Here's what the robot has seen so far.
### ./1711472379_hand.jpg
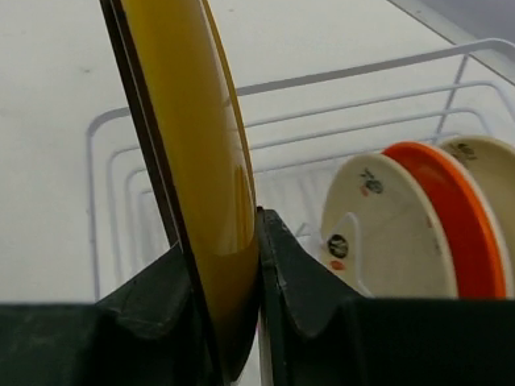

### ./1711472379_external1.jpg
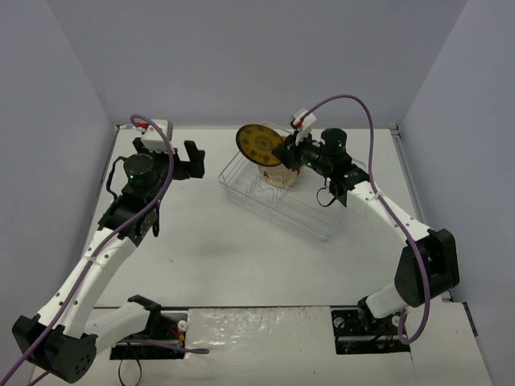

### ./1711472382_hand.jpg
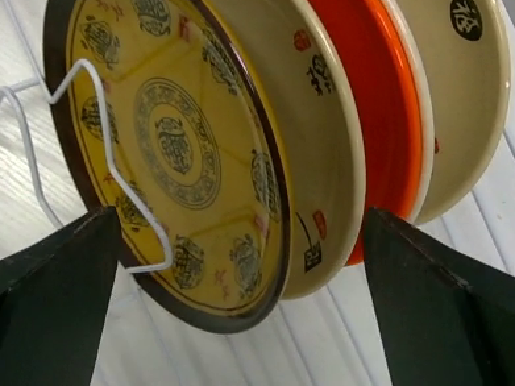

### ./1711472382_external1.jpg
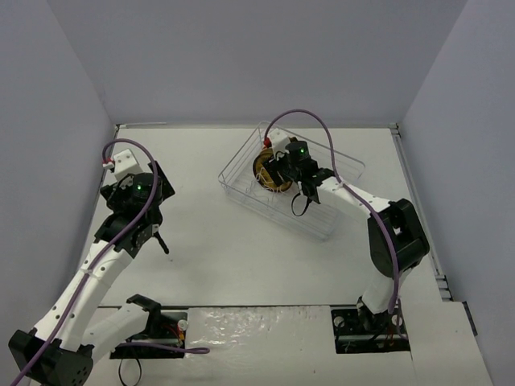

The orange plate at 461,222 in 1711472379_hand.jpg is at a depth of 270 mm.
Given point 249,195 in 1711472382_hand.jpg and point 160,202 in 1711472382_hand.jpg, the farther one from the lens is point 160,202 in 1711472382_hand.jpg.
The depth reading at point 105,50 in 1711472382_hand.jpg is 193 mm.
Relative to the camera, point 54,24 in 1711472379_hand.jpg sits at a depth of 525 mm.
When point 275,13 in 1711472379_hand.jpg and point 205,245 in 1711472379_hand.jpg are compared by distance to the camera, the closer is point 205,245 in 1711472379_hand.jpg.
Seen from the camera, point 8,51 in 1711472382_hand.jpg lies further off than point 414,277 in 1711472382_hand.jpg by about 143 mm.
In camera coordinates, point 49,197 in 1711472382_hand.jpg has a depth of 253 mm.
